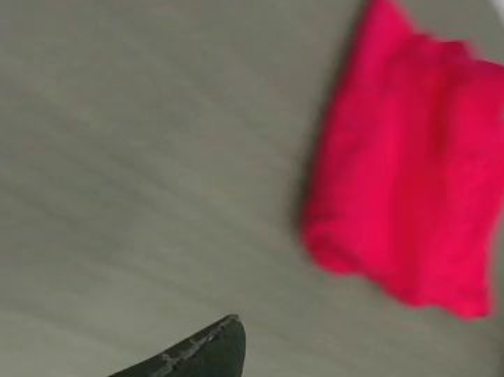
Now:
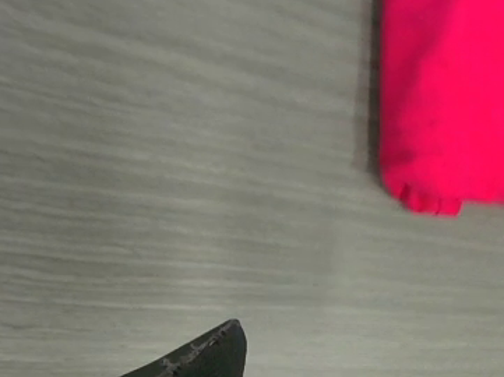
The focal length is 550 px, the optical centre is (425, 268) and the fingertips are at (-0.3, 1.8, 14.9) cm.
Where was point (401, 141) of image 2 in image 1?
[331, 204]
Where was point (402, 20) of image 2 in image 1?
[349, 121]
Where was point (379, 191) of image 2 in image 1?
[296, 239]
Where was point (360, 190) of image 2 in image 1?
[284, 233]
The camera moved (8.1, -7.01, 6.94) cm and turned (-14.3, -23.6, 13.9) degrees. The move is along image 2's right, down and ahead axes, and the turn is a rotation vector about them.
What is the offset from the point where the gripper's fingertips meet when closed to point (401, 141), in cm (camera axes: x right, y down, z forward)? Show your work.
Same point in image 1: (331, 204)
Lens distortion: small
With the camera's turn undone = (331, 204) rotated by (14.3, 23.6, -13.9) degrees = (530, 54)
Shift in x = 530 - 401 = 129 px
Pixels from centre = 530 - 425 = 105 px
Depth = (focal length * move right - pixels from centre * move ahead) / shift = (550 * 8.1 - 105 * 6.94) / 129 = (4455 - 728.7) / 129 = 3726.3 / 129 = 28.9 cm
Right of the camera = (x - centre x) * depth / focal length = (401 - 425) * 28.9 / 550 = -1.3 cm
Down from the camera = (y - centre y) * depth / focal length = (141 - 268) * 28.9 / 550 = -6.7 cm
From the fingertips = (right, down, depth) - fingertips = (-1.3, -6.7, 28.9) - (-0.3, 1.8, 14.9) = (-1.0, -8.5, 14.0) cm
Between the fingers? no
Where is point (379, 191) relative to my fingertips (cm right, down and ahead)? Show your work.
Same point in image 1: (296, 239)
Lens distortion: small
With the camera's turn undone = (296, 239) rotated by (14.3, 23.6, -13.9) degrees = (504, 103)
Shift in x = 504 - 379 = 125 px
Pixels from centre = 504 - 425 = 79 px
Depth = (focal length * move right - pixels from centre * move ahead) / shift = (550 * 8.1 - 79 * 6.94) / 125 = (4455 - 548.26) / 125 = 3906.74 / 125 = 31.3 cm
Right of the camera = (x - centre x) * depth / focal length = (379 - 425) * 31.3 / 550 = -2.6 cm
Down from the camera = (y - centre y) * depth / focal length = (191 - 268) * 31.3 / 550 = -4.4 cm
From the fingertips = (right, down, depth) - fingertips = (-2.6, -4.4, 31.3) - (-0.3, 1.8, 14.9) = (-2.3, -6.2, 16.4) cm
Between the fingers? no
